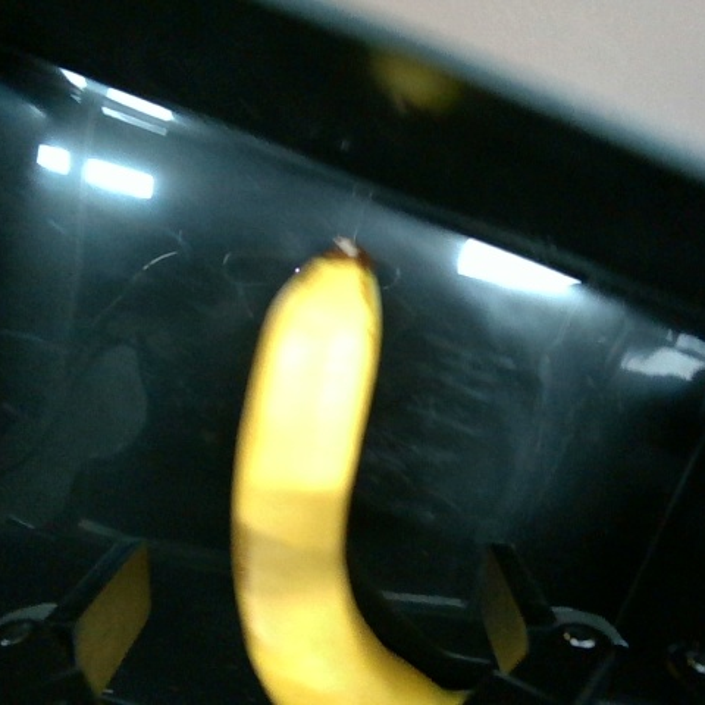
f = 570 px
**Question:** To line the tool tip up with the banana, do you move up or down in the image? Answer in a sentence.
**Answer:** Head down to aim at the banana.

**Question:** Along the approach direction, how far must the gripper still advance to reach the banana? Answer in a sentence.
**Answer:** It's 1.2 cm.

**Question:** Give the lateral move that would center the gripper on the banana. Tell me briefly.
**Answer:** Something like 0.1 cm to the left.

